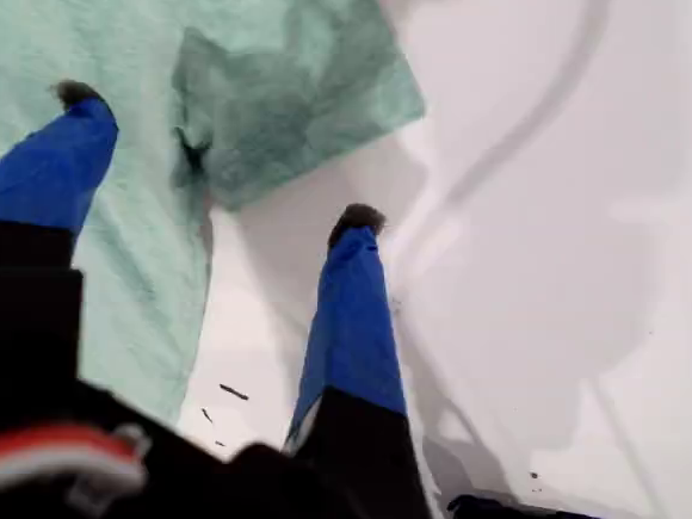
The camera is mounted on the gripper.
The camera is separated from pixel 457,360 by 23.9 cm.
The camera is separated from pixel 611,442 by 23.5 cm.
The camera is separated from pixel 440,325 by 23.4 cm.
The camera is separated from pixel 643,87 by 18.1 cm.
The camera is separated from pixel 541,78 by 18.7 cm.
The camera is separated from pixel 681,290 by 20.3 cm.
